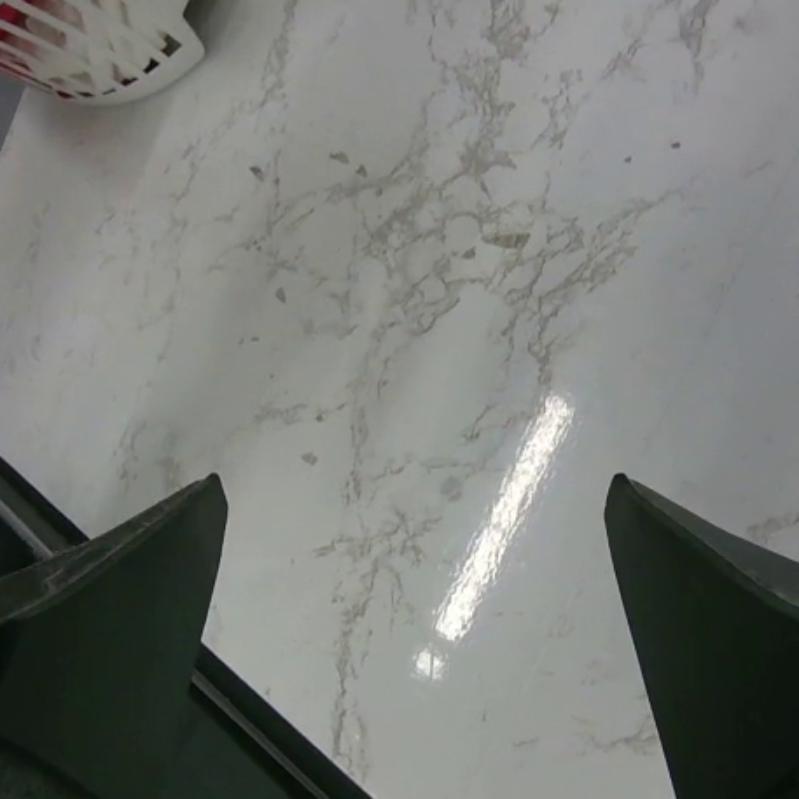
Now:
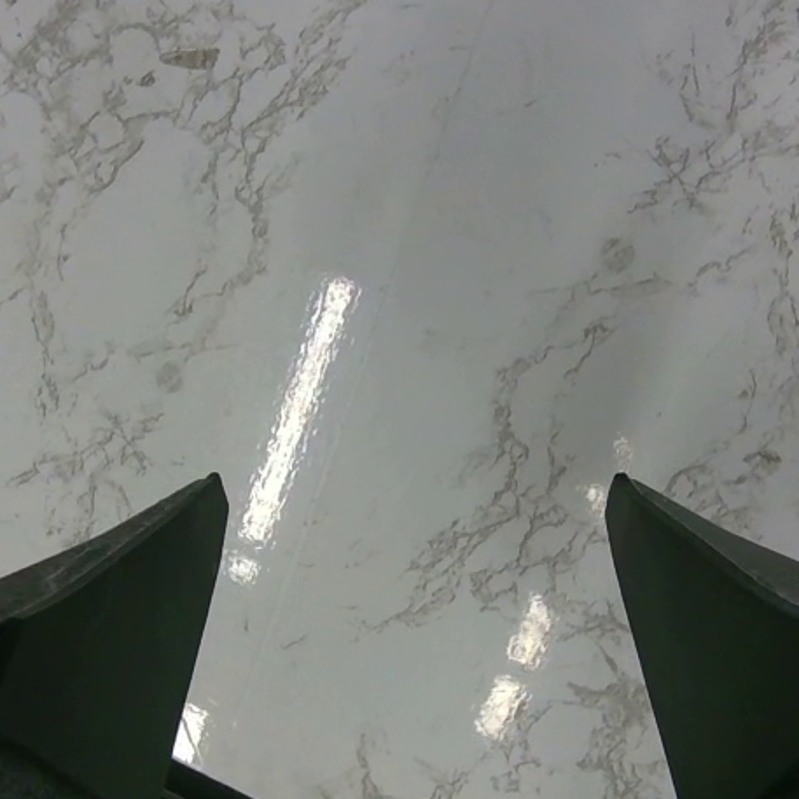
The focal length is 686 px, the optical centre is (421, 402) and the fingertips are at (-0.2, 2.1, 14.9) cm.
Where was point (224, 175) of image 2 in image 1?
[521, 331]
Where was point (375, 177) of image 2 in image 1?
[650, 345]
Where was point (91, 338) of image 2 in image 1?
[394, 448]
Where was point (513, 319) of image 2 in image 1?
[768, 481]
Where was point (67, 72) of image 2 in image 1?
[409, 245]
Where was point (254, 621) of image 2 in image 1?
[492, 714]
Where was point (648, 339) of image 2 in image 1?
out of view
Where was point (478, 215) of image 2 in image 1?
[742, 386]
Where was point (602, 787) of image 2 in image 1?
out of view
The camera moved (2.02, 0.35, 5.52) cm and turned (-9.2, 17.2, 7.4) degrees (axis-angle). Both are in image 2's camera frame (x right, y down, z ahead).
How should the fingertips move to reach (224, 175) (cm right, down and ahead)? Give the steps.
In image 1: (521, 331)
Lens distortion: small
Corrected for the turn = (521, 331) rotated by (9.2, -17.2, -7.4) degrees = (296, 217)
Disparity in x = 296 - 224 = 72 px
Pixels from centre = 296 - 421 = -125 px
Depth = (focal length * move right - pixels from centre * move ahead) / disparity = (686 * 2.02 - (-125) * 5.52) / 72 = (1385.72 - (-690)) / 72 = 2075.72 / 72 = 28.8 cm
Right of the camera = (x - centre x) * depth / focal length = (224 - 421) * 28.8 / 686 = -8.3 cm
Down from the camera = (y - centre y) * depth / focal length = (175 - 402) * 28.8 / 686 = -9.5 cm
Offset = (right, down, depth) - fingertips = (-8.3, -9.5, 28.8) - (-0.2, 2.1, 14.9) = (-8.1, -11.6, 13.9) cm
Between the fingers? no
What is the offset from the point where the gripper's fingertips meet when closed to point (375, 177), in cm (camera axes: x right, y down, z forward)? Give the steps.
In image 1: (650, 345)
Lens distortion: small
Corrected for the turn = (650, 345) rotated by (9.2, -17.2, -7.4) degrees = (424, 221)
Disparity in x = 424 - 375 = 49 px
Pixels from centre = 424 - 421 = 3 px
Depth = (focal length * move right - pixels from centre * move ahead) / disparity = (686 * 2.02 - 3 * 5.52) / 49 = (1385.72 - 16.56) / 49 = 1369.16 / 49 = 27.9 cm
Right of the camera = (x - centre x) * depth / focal length = (375 - 421) * 27.9 / 686 = -1.9 cm
Down from the camera = (y - centre y) * depth / focal length = (177 - 402) * 27.9 / 686 = -9.2 cm
Offset = (right, down, depth) - fingertips = (-1.9, -9.2, 27.9) - (-0.2, 2.1, 14.9) = (-1.7, -11.3, 13.0) cm
Between the fingers? no
